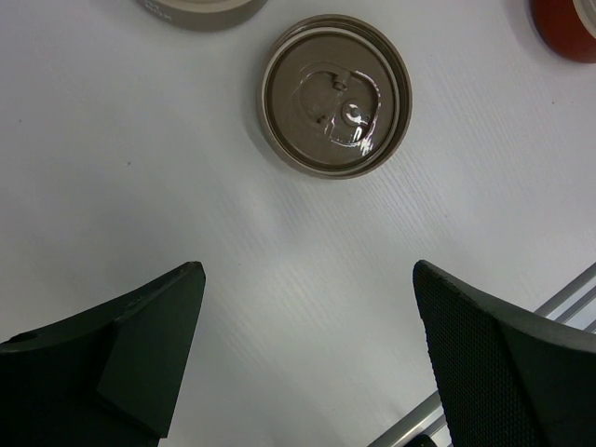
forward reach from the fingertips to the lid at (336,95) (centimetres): 16.9
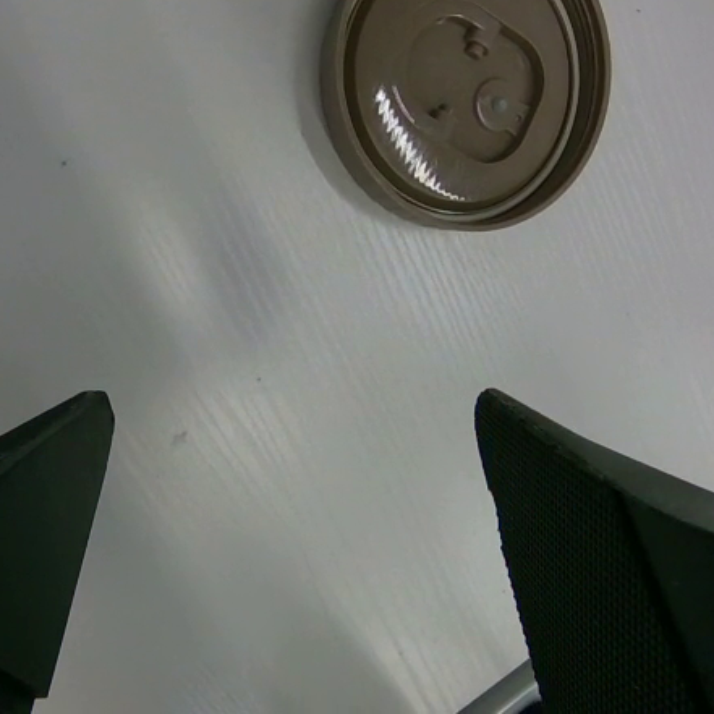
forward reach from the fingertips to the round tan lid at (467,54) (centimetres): 15.7
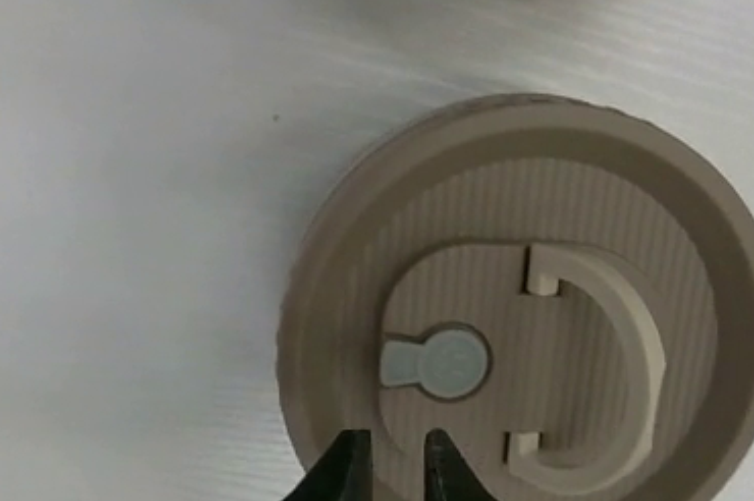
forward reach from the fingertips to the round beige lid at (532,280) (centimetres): 4.2
